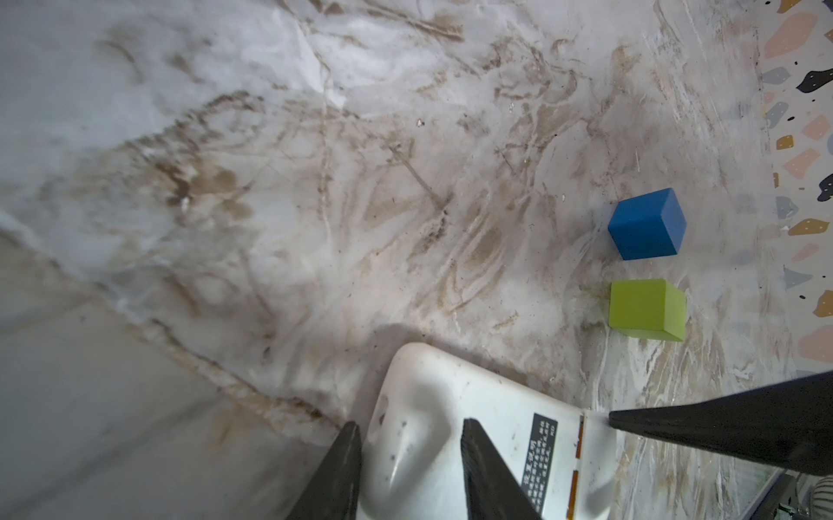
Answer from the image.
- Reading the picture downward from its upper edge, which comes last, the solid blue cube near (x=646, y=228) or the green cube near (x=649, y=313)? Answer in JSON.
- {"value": "the green cube"}
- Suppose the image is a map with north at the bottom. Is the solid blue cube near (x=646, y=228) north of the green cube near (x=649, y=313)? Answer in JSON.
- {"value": "no"}
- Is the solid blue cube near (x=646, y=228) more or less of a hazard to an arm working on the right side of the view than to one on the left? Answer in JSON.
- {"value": "more"}
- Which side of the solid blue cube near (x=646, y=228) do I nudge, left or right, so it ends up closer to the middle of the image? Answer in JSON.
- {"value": "right"}
